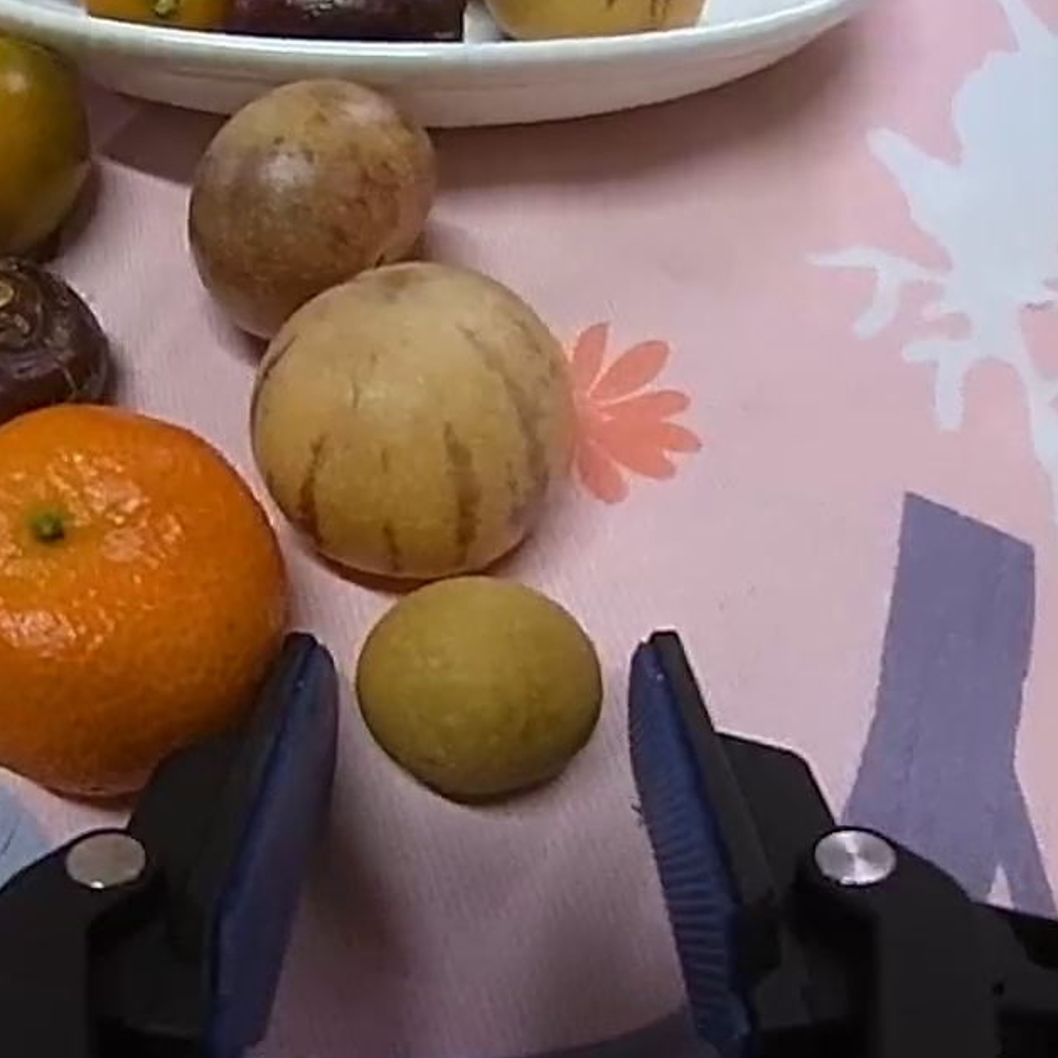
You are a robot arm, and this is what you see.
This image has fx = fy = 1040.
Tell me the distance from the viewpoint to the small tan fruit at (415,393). About 118mm
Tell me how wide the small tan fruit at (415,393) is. About 39mm
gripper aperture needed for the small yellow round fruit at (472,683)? About 27mm
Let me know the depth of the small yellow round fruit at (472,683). About 109mm
